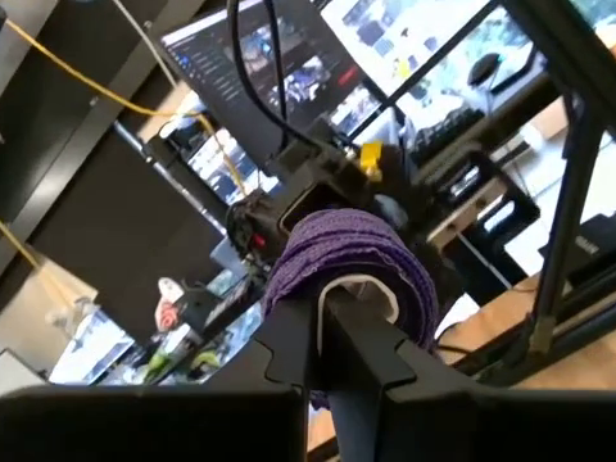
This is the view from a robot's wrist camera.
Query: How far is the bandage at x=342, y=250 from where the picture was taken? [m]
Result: approximately 0.104 meters
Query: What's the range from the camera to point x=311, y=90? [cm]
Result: approximately 106.9 centimeters
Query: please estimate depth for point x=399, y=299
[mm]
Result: approximately 109 millimeters
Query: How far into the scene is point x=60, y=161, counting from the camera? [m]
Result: approximately 3.237 meters
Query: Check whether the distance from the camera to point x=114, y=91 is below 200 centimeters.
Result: nope
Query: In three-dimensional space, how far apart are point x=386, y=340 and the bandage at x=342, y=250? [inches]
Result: approximately 1.3 inches
